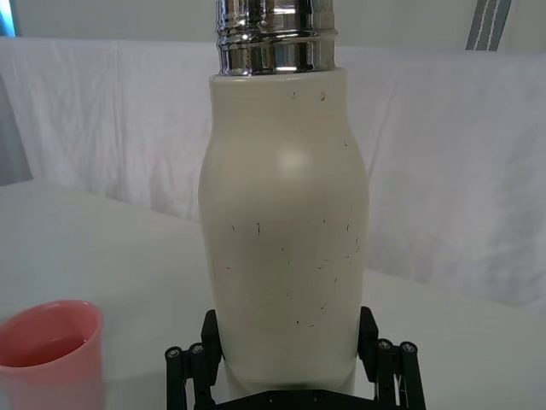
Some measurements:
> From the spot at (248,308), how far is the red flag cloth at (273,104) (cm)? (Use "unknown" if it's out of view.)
unknown
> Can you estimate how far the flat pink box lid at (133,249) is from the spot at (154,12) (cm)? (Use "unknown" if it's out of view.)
unknown
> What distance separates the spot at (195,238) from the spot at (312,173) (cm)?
48.0 cm
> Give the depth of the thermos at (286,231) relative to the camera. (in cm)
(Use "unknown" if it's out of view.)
11.0 cm
